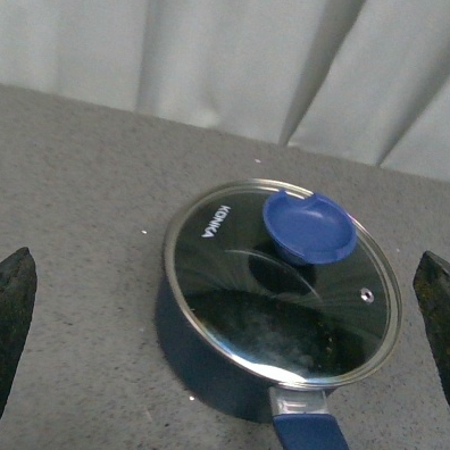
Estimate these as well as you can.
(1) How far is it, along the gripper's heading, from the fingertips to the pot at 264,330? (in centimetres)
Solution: 11.8 cm
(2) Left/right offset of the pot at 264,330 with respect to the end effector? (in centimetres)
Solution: right 4.3 cm
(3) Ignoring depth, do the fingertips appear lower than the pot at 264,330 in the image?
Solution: no
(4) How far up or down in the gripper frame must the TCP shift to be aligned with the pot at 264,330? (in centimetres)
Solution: down 15.1 cm
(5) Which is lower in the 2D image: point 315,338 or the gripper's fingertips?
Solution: point 315,338
